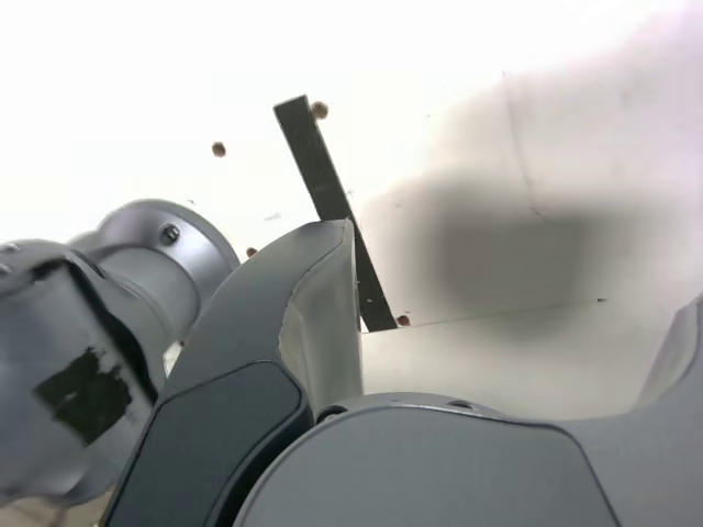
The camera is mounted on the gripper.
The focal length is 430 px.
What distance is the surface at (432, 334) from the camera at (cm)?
Maybe 27.1 cm.

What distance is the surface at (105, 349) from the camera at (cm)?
Maybe 20.0 cm.

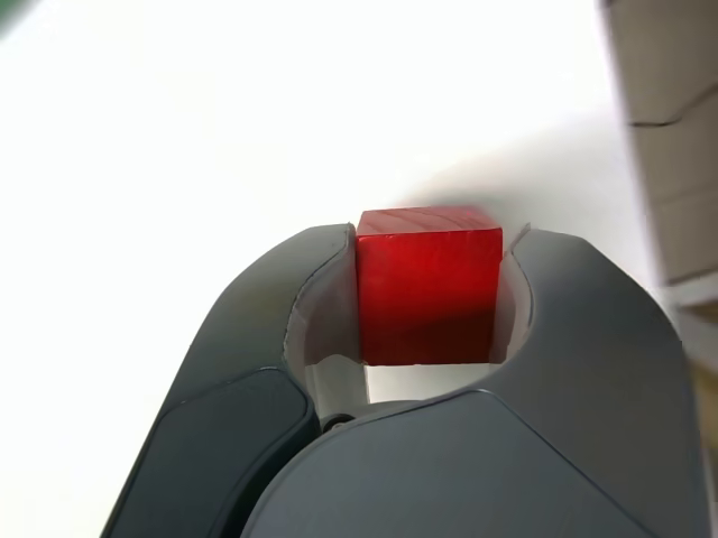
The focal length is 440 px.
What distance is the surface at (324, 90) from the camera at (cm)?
Maybe 23.1 cm.

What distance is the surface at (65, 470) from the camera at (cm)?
Maybe 29.8 cm.

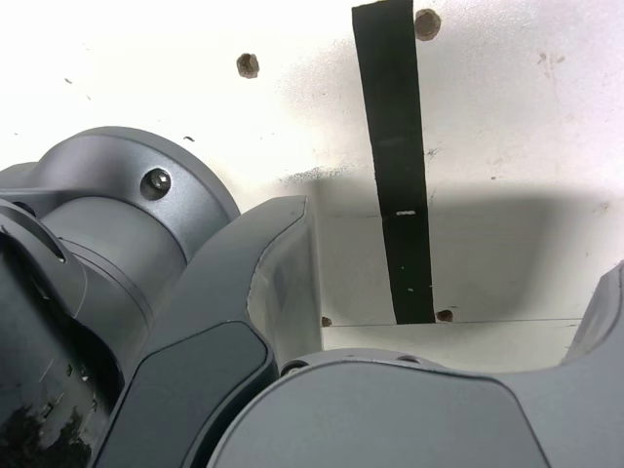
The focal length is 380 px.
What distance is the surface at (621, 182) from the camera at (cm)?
Maybe 14.3 cm.

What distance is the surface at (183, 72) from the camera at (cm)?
Maybe 14.6 cm.

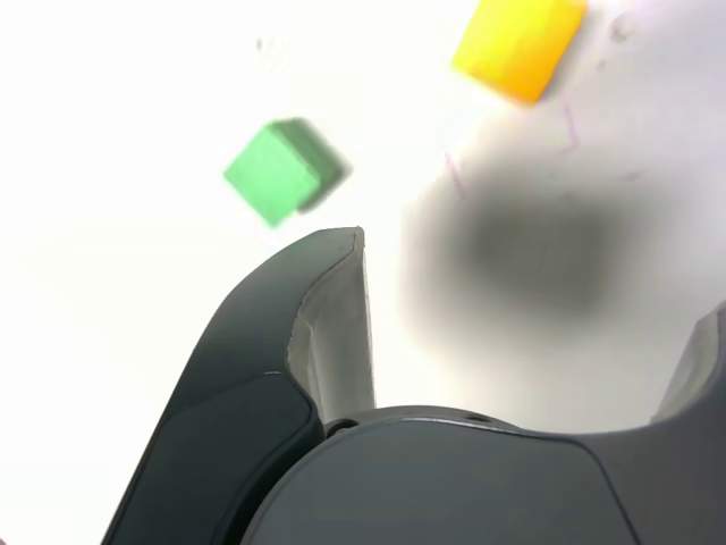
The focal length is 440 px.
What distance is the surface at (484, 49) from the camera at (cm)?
Maybe 17.8 cm.

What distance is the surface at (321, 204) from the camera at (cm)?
Maybe 26.0 cm.

